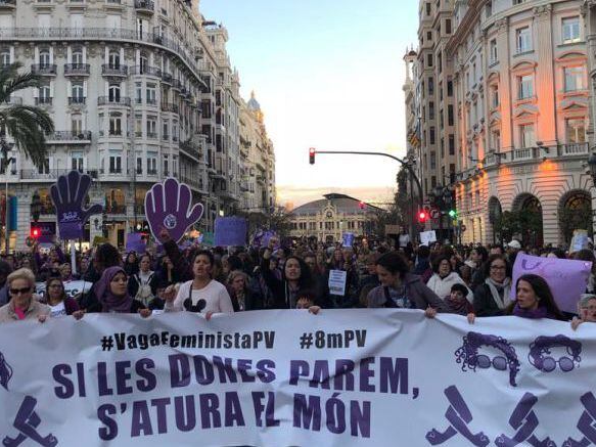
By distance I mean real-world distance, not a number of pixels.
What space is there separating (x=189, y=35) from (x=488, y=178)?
124ft

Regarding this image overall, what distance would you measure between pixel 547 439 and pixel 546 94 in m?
44.8

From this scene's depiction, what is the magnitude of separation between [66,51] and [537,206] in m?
40.4

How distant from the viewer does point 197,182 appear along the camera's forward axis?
70.4m

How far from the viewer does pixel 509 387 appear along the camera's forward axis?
5020 millimetres

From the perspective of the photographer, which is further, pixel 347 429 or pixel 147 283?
pixel 147 283

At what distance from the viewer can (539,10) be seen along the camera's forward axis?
45.4 metres

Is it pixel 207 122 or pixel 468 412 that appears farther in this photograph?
pixel 207 122

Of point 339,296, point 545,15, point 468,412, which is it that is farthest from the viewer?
point 545,15

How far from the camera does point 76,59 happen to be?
58.5 m

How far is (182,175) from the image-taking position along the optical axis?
6508 centimetres

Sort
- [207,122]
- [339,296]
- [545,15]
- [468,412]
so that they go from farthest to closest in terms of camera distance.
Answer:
[207,122], [545,15], [339,296], [468,412]

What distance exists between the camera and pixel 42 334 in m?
5.36

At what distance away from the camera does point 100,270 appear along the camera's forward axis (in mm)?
8222

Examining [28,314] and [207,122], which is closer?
[28,314]

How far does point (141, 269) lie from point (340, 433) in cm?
610

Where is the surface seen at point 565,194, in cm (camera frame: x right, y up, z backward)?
(1727, 185, -4453)

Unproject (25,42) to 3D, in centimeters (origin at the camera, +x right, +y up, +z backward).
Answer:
(-2351, 1559, -5809)

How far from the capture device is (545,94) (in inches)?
1807

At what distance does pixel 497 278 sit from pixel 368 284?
1488mm

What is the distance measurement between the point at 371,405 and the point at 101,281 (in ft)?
9.35

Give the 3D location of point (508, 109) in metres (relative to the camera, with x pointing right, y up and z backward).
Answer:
(14.61, 7.88, -47.79)

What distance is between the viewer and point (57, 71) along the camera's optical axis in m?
58.4
